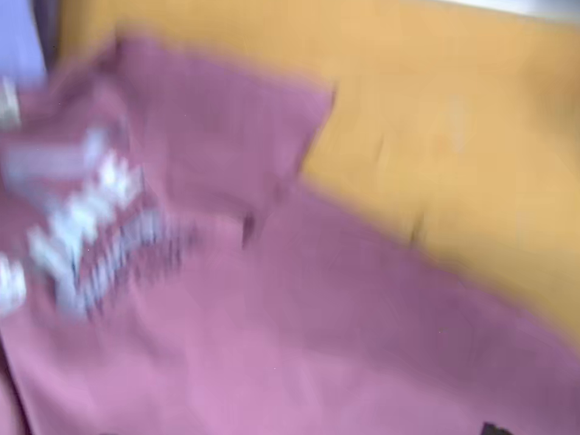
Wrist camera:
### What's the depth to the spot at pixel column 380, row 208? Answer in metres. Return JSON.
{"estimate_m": 0.320}

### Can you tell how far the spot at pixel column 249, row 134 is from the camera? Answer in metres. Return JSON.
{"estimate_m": 0.354}

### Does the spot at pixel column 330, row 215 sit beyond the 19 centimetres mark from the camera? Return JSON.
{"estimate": true}

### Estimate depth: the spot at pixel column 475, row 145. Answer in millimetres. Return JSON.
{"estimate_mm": 341}

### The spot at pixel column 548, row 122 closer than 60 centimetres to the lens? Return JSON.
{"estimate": true}

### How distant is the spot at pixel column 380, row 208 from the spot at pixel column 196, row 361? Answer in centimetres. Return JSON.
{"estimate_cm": 17.1}

